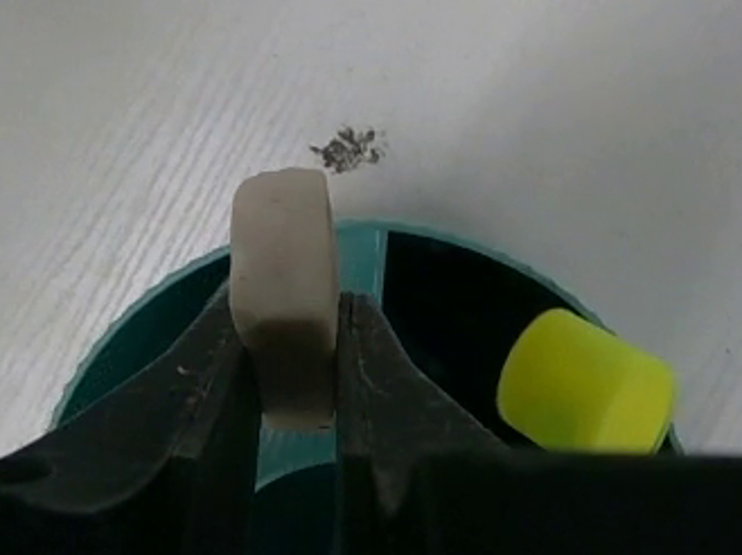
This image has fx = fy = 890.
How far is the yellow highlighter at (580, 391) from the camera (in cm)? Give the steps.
True size ≈ 3.5 cm
Edge pixels: (511, 355), (664, 436)
Size in pixels = √((664 - 511)² + (436 - 355)²) = 173 px
Depth = focal length × true size / size in pixels = 890 × 3.5 / 173 = 18.0 cm
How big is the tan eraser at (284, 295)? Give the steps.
True size ≈ 4.0 cm
Edge pixels: (284, 170), (284, 427)
Size in pixels = 427 - 170 = 257 px
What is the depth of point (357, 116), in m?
0.28
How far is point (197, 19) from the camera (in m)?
0.28
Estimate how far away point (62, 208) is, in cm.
29.0
